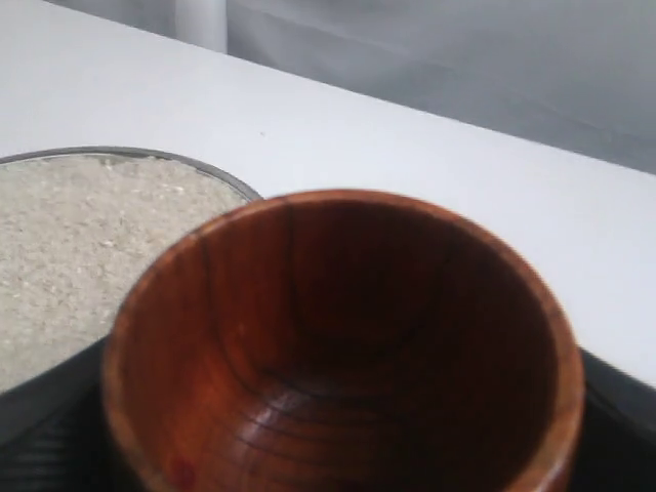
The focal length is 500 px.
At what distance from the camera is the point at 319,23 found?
24.12 inches

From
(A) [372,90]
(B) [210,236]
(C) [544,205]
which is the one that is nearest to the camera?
(B) [210,236]

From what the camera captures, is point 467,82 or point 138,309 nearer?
point 138,309

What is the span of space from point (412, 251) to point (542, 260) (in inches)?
9.59

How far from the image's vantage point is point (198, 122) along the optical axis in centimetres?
42.5

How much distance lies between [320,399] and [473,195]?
0.909 feet

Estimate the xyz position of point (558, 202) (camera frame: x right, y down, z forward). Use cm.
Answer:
(16.6, -1.7, 36.7)

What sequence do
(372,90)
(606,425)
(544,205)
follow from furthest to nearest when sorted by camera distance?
(372,90)
(544,205)
(606,425)

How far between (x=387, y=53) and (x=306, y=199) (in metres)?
0.525

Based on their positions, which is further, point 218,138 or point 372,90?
point 372,90

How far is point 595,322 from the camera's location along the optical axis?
281mm

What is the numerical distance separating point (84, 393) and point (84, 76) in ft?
1.549

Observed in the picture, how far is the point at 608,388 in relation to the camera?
0.075m

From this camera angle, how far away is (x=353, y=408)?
0.120 meters

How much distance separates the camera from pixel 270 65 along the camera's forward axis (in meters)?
0.681

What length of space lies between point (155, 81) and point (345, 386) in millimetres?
428

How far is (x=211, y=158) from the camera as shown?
38.3 centimetres

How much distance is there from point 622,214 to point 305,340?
0.324 m

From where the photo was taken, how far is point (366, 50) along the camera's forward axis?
59.8cm

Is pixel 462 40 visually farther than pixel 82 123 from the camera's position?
Yes

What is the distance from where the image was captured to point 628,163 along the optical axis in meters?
0.498

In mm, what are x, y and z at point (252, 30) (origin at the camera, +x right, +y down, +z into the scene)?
(-98, -258, 667)

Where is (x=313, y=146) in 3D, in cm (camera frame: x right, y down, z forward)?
(-1.2, -6.5, 40.8)
